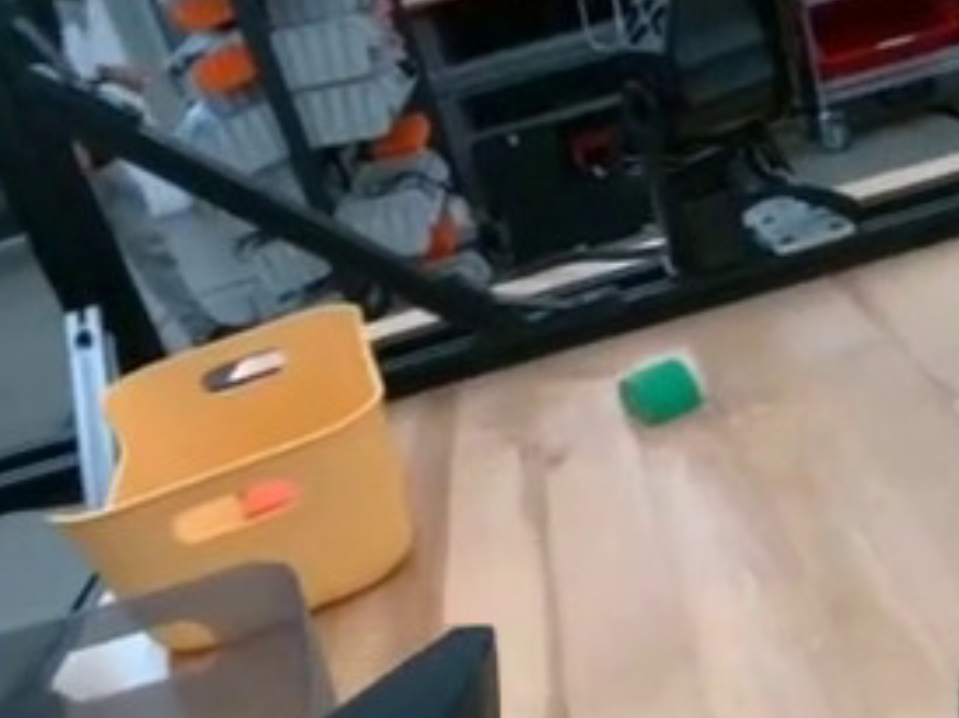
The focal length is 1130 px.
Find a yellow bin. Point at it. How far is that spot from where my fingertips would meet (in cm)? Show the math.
Where the fingertips would meet: at (726, 666), depth ≈ 10.9 cm
Yellow bin: at (257, 464), depth ≈ 43.7 cm
Ahead = object depth − fingertip depth = 43.7 − 10.9 = 32.8 cm
Right of the fingertips ≈ -14.9 cm
Down from the fingertips ≈ -2.2 cm
Total distance = √(ahead² + right² + down²) = √(32.8² + (-14.9)² + (-2.2)²) = 36.1 cm
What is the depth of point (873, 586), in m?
0.392
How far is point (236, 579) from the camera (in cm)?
34.8
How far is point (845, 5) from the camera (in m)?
3.904
